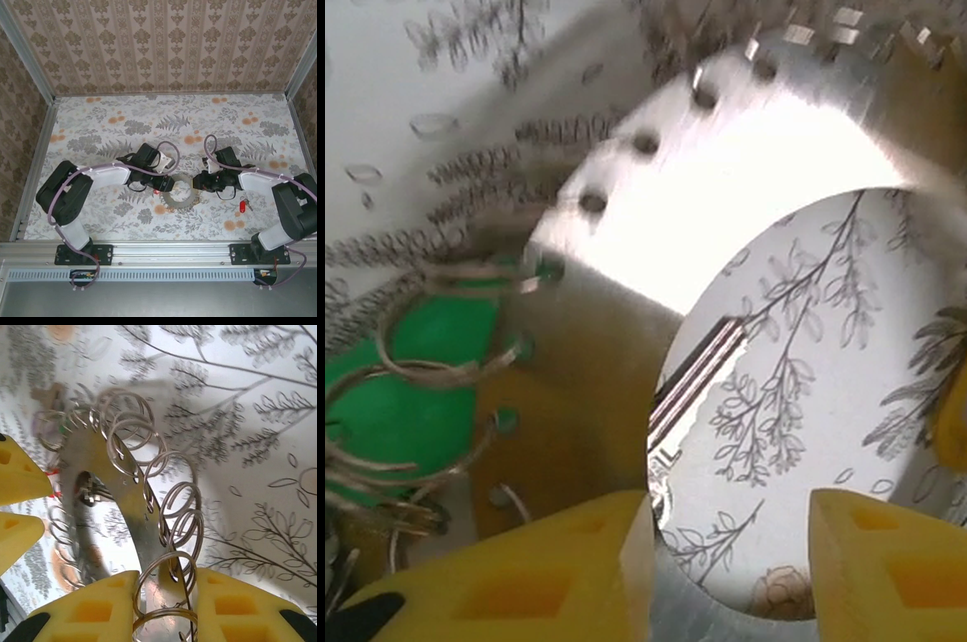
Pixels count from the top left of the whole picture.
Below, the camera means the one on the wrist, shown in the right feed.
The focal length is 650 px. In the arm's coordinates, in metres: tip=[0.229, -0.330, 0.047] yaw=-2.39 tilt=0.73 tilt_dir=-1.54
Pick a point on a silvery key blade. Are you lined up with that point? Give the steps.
Silvery key blade: at (689, 380)
Where the gripper would land if lowered straight down: (647, 478)
Error right in the image ≈ 0.009 m
Error up in the image ≈ 0.018 m
Image right, in the arm's axes = (cos(yaw), sin(yaw)) = (cos(-2.39), sin(-2.39)) = (-0.731, -0.683)
Image up, in the arm's axes = (-sin(yaw), cos(yaw)) = (0.683, -0.731)
Move = error right × image right + error up × image up = 0.009 × (-0.731, -0.683) + 0.018 × (0.683, -0.731) = (0.006, -0.019) m
Target = tip + move = (0.229, -0.330) + (0.006, -0.019) = (0.235, -0.349) m
Distance to move = √(0.006² + (-0.019)²) = 0.01992 m
Lined up (within 0.02 m)? 0.01992 < 0.02, so yes
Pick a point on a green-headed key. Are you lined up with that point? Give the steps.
Green-headed key: at (366, 414)
Where the gripper would land if lowered straight down: (647, 478)
Error right in the image ≈ -0.047 m
Error up in the image ≈ 0.015 m
Image right, in the arm's axes = (cos(yaw), sin(yaw)) = (cos(-2.39), sin(-2.39)) = (-0.731, -0.683)
Image up, in the arm's axes = (-sin(yaw), cos(yaw)) = (0.683, -0.731)
Move = error right × image right + error up × image up = -0.047 × (-0.731, -0.683) + 0.015 × (0.683, -0.731) = (0.045, 0.021) m
Target = tip + move = (0.229, -0.330) + (0.045, 0.021) = (0.274, -0.309) m
Distance to move = √(0.045² + 0.021²) = 0.050 m
Lined up (within 0.02 m)? 0.050 ≥ 0.02, so no
